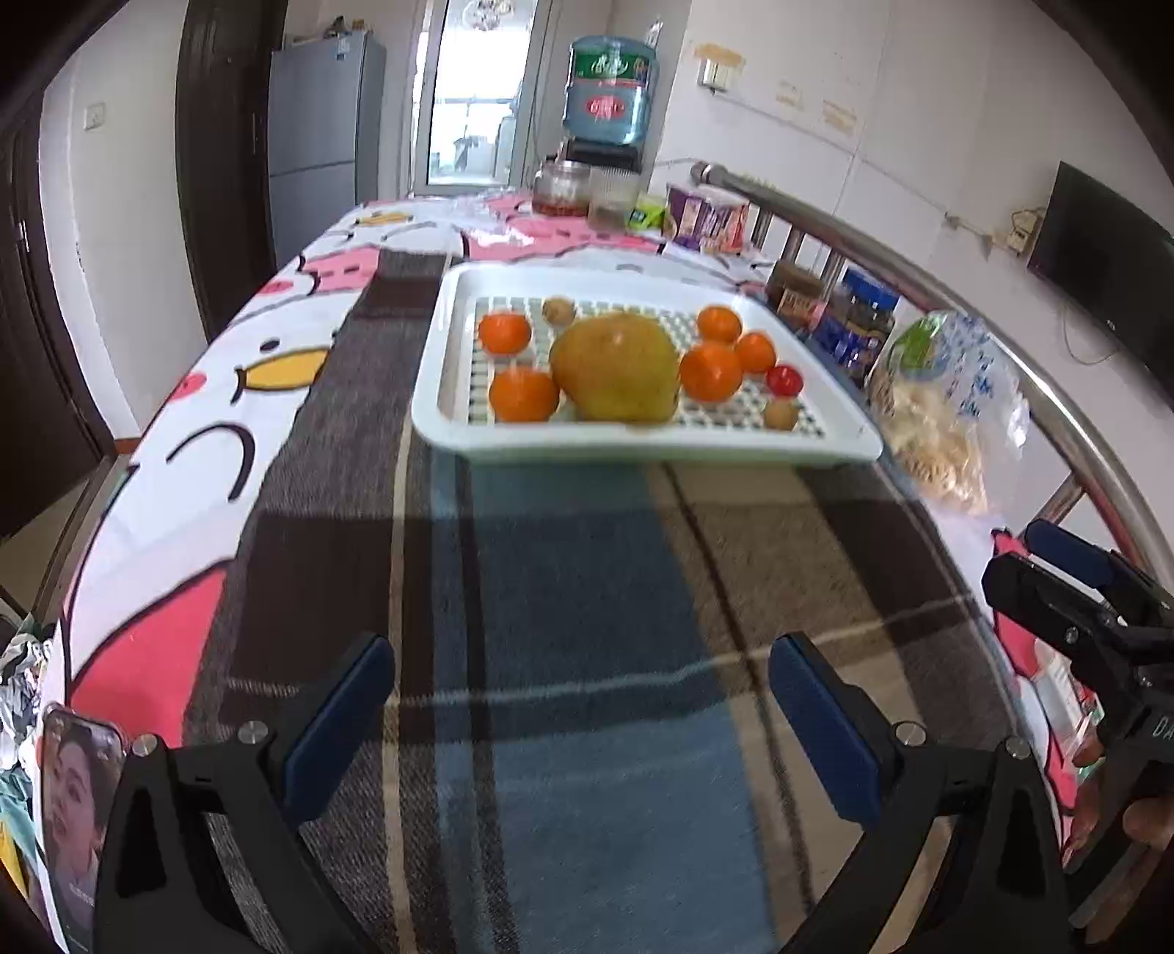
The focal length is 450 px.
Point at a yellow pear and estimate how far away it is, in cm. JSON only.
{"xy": [613, 362], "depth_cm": 22.0}
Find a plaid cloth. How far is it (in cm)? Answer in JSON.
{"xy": [580, 770], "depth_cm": 14.9}
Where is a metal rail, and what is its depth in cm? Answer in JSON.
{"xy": [866, 249], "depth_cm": 52.5}
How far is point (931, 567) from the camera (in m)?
0.25
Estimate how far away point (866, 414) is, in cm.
35.2
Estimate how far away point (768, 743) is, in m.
0.16
